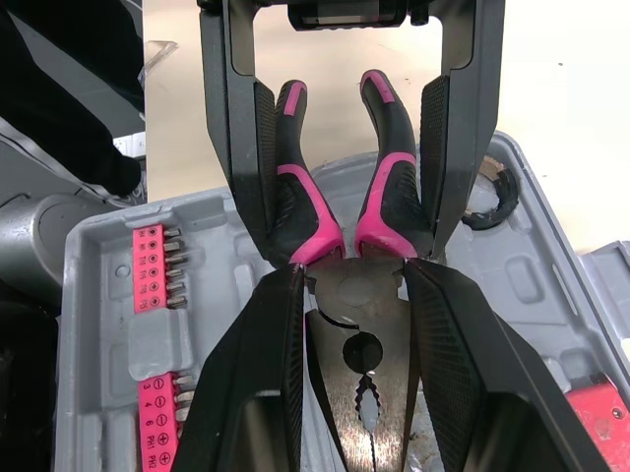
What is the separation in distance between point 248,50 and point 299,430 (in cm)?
9.8

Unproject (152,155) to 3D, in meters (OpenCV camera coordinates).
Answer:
(-0.106, -0.051, 0.248)

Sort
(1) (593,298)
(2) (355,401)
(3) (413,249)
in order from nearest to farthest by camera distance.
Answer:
(2) (355,401), (3) (413,249), (1) (593,298)

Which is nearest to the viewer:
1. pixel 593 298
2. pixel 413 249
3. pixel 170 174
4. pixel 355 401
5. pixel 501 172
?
pixel 355 401

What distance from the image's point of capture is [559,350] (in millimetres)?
177

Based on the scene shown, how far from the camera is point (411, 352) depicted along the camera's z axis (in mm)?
86

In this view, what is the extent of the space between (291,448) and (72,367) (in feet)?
0.51

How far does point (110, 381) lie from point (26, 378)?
0.09 metres

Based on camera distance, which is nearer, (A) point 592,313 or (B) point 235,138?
(B) point 235,138

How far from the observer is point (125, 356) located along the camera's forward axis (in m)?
0.19

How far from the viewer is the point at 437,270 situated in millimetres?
86

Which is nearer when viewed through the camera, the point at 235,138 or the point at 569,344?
the point at 235,138

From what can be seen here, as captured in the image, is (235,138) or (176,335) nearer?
(235,138)

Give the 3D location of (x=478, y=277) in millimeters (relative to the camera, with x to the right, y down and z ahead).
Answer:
(81, 21, 193)

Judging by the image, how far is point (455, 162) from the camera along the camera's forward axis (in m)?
0.10

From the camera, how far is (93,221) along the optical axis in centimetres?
20.0

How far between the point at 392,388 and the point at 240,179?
63 mm

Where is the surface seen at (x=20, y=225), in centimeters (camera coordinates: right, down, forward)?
(-20.8, -0.7, 26.8)

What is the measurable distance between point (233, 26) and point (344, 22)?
4.7cm

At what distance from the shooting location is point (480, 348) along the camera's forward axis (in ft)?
0.20

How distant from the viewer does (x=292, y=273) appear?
0.09 m

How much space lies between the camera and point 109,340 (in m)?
0.19
